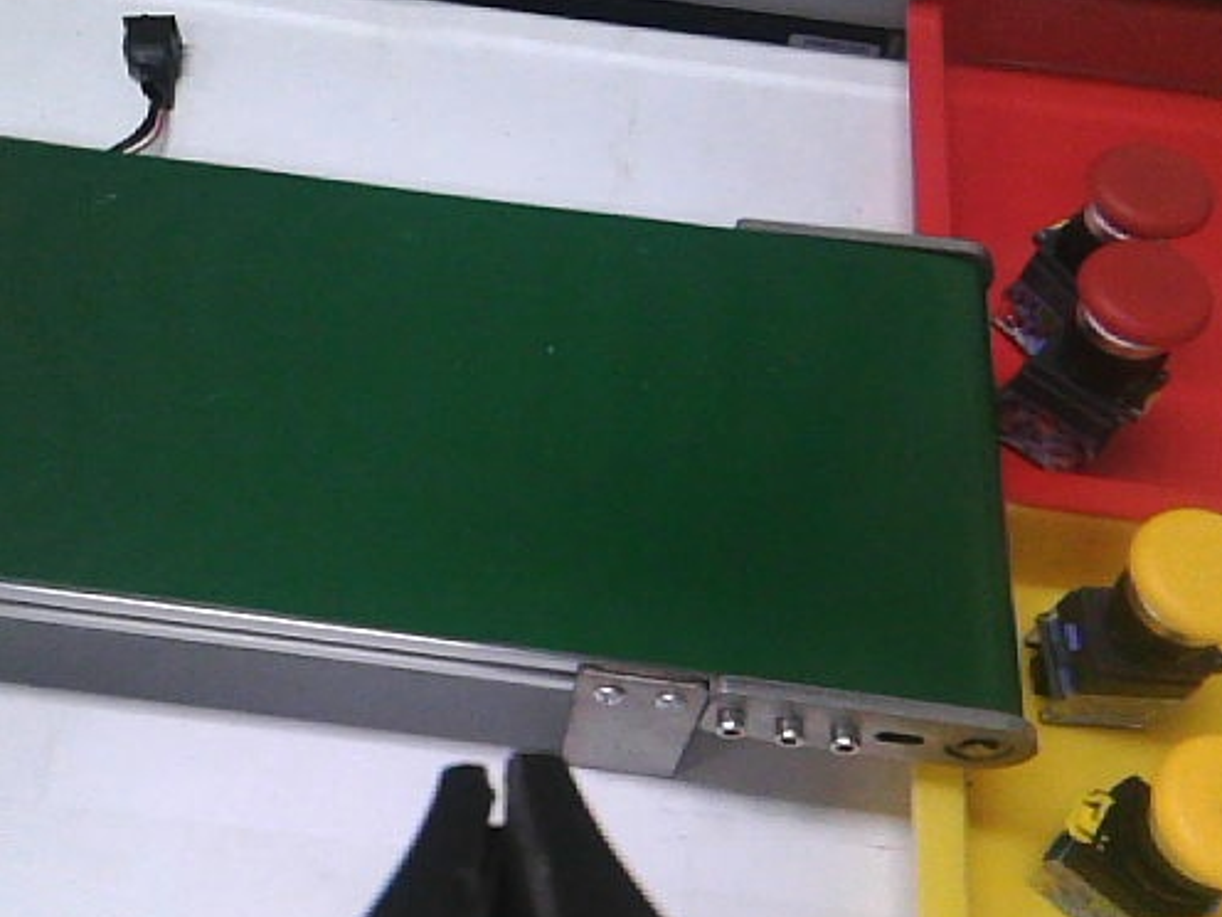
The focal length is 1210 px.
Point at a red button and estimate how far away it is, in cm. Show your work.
Location: (1154, 193)
Endpoints: (1090, 191), (1213, 191)
Size in the image = 1213 - 1090 = 123 px
Physical size ≈ 3.7 cm
Distance = focal length · physical size / size in the image = 1210 · 3.7 / 123 = 36.4 cm
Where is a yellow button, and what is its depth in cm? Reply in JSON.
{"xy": [1208, 582], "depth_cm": 31.0}
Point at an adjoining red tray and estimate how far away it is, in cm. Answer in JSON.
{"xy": [1038, 72], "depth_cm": 51.5}
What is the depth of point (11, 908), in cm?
33.7
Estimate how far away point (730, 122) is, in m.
0.50
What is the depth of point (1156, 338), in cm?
35.2
